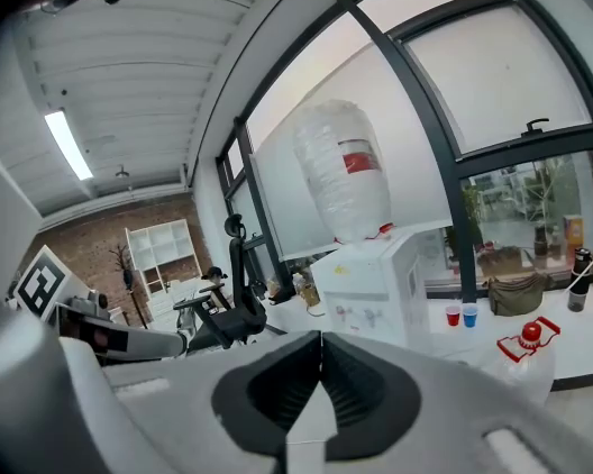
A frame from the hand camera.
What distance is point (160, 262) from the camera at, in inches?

102.1

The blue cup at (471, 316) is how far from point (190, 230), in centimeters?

389.5

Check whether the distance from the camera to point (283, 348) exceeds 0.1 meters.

Nope.

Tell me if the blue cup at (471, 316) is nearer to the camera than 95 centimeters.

Yep.

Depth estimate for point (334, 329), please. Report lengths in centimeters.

58.1

